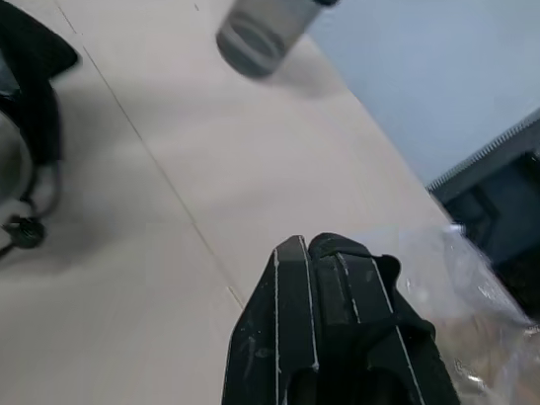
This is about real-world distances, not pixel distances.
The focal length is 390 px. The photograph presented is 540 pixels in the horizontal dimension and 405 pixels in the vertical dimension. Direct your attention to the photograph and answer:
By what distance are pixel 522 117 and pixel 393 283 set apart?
72.0 centimetres

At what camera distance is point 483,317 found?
0.426 meters

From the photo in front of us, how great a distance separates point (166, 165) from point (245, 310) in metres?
0.272

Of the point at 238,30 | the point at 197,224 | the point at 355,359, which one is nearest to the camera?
the point at 355,359

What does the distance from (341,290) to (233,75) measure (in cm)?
42.0

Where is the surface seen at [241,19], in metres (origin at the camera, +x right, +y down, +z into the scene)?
(-0.031, -0.201, 0.423)

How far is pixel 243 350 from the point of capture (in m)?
0.060

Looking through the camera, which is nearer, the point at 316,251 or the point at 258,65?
the point at 316,251

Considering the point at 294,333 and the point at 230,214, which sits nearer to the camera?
the point at 294,333

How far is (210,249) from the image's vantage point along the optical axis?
30.3 cm

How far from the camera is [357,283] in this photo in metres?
0.070

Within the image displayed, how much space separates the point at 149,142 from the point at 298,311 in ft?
0.950

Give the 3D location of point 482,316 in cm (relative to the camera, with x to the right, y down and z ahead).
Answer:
(23.8, 12.8, 42.7)

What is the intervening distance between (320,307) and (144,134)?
0.294 meters

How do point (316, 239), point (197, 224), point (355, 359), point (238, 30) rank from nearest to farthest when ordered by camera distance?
point (355, 359) < point (316, 239) < point (197, 224) < point (238, 30)

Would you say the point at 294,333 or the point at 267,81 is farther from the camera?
the point at 267,81

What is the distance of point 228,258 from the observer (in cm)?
30.7

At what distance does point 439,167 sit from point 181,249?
2.023ft

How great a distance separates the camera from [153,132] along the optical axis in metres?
0.334

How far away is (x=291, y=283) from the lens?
7.0 cm

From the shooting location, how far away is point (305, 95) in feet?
1.719

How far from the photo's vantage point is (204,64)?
0.431 m

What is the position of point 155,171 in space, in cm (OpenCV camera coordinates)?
(-9.3, -2.5, 31.3)
